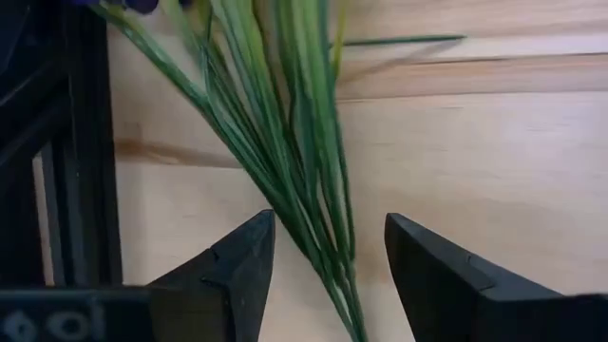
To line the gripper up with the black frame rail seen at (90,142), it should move 4.3 inches left and 0.8 inches up.
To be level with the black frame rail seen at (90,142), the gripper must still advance 1.5 inches.
